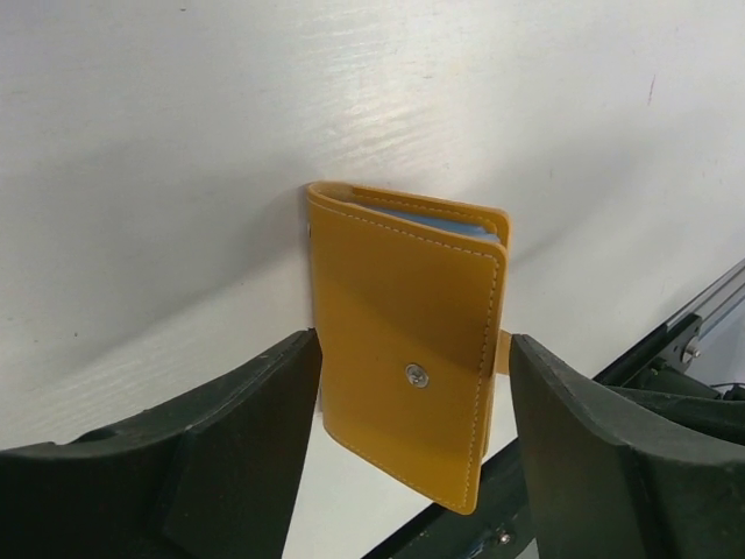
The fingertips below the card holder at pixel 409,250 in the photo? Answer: Yes
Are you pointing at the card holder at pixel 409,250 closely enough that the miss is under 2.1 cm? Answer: Yes
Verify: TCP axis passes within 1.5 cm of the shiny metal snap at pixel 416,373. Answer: No
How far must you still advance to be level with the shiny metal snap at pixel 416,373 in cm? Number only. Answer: 0.5
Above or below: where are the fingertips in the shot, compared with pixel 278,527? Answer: Above
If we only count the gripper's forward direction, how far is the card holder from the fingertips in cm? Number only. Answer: 2.7
